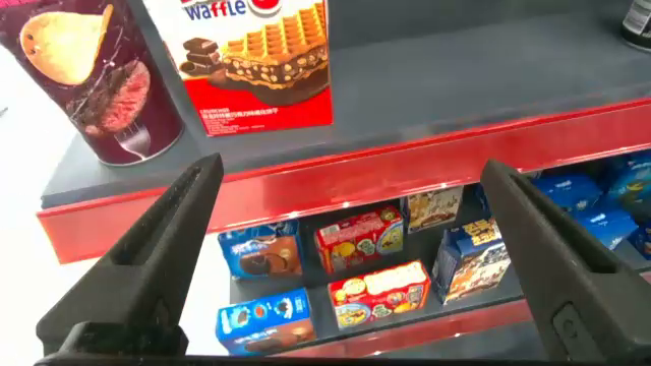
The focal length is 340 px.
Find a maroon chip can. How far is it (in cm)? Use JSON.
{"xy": [73, 40], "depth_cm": 17.4}
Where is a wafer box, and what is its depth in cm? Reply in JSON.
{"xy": [247, 45], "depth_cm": 19.7}
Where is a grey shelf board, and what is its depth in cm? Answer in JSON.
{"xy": [449, 76], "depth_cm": 27.7}
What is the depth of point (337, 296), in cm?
49.1
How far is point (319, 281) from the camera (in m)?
0.60
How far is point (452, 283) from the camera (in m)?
0.51
